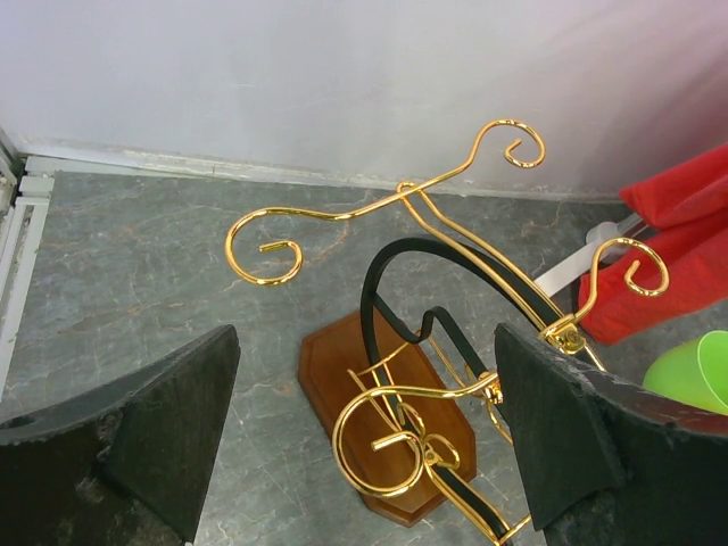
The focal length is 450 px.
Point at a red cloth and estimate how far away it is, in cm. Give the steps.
Pixel: (684, 201)
Edge pixels: (634, 186), (685, 313)
Apparent span = √((685 − 634)² + (313 − 186)²) = 137 px
Actual span ≈ 14.7 cm
Distance from the camera = focal length × actual span / apparent span = 450 × 14.7 / 137 = 48.3 cm
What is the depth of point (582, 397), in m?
0.09
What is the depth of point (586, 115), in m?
0.53
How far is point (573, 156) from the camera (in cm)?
59.5
